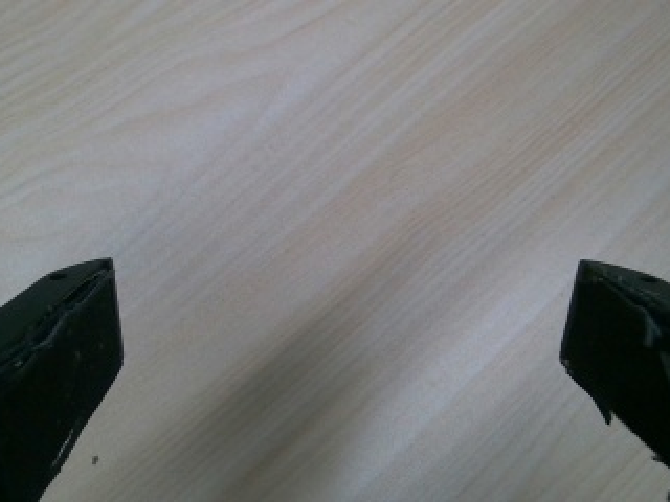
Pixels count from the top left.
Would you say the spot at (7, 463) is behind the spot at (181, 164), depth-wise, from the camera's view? no
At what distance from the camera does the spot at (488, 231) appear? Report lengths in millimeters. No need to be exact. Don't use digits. one hundred seventy-six millimetres
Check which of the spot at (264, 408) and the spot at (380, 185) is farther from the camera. the spot at (380, 185)
